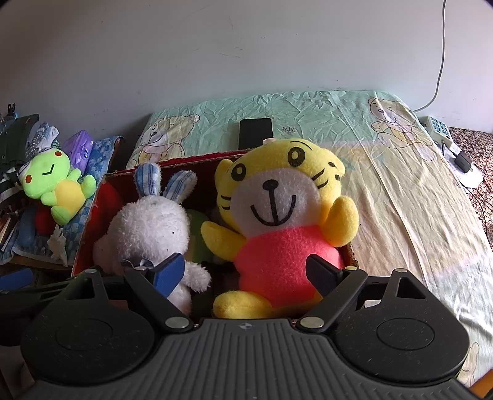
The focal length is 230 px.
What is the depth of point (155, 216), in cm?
17.5
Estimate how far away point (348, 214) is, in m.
0.165
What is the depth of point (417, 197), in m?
0.341
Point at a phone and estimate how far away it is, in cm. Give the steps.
Location: (254, 130)
Edges: (238, 134), (272, 132)
Size in the image = sqrt((272 - 238)^2 + (134 - 132)^2) = 34 px
Physical size: about 7.1 cm
Depth = focal length * physical size / size in the image = 230 * 7.1 / 34 = 48.0 cm
